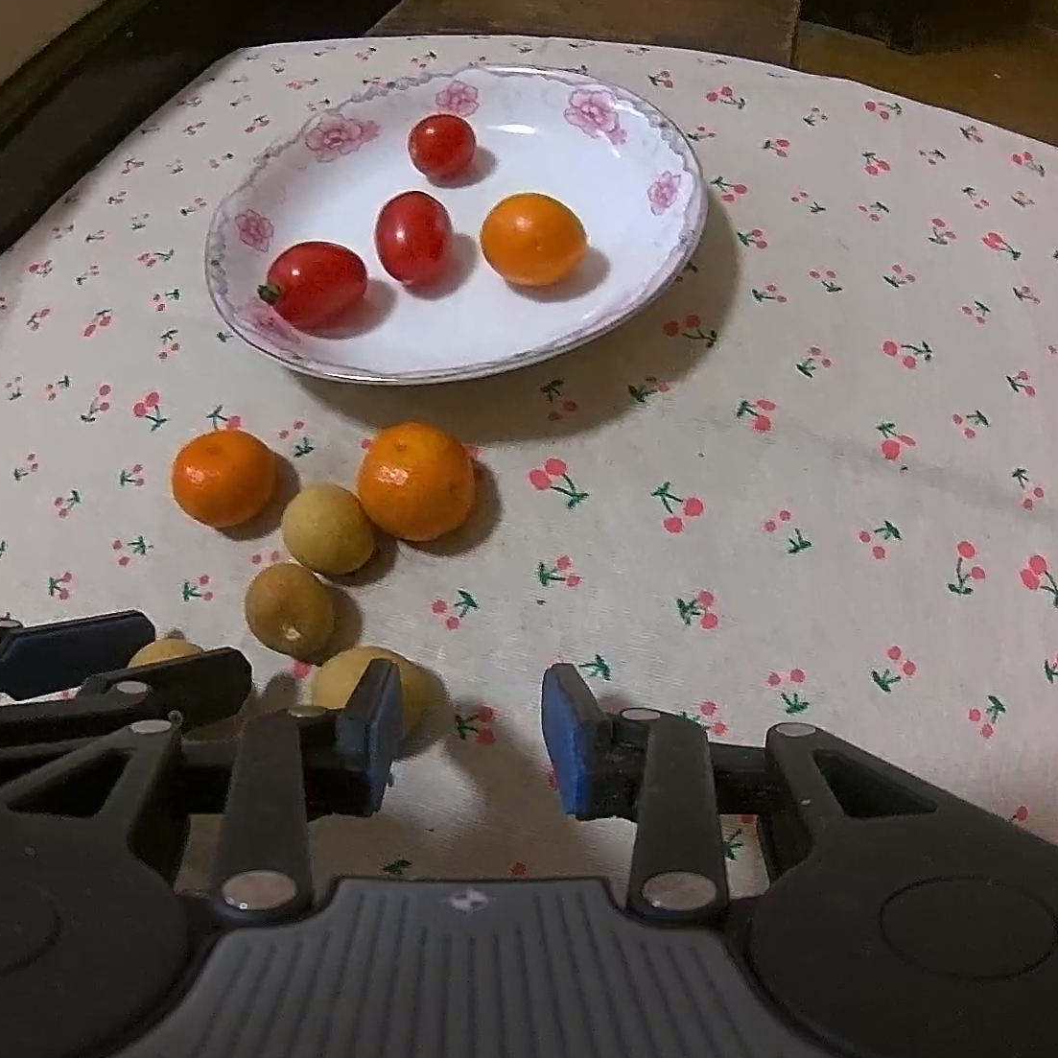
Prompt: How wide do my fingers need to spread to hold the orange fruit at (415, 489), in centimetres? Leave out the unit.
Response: 3.4

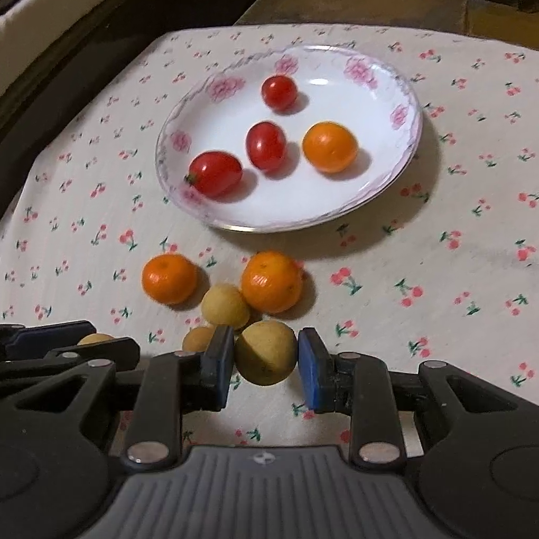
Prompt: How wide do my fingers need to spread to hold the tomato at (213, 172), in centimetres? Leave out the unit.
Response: 3.2

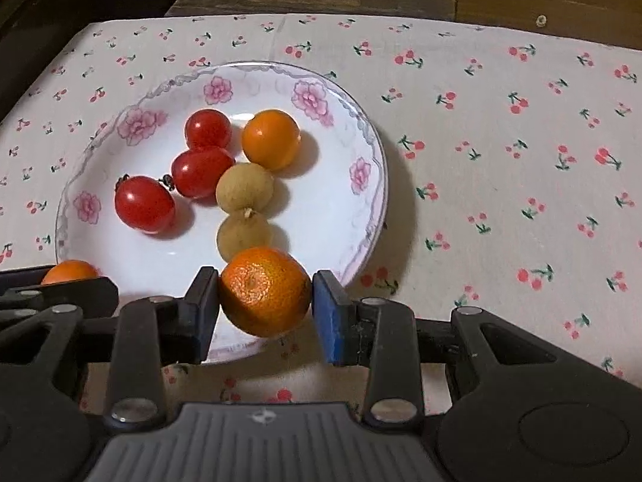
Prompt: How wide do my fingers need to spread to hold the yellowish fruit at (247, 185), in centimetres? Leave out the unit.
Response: 3.0

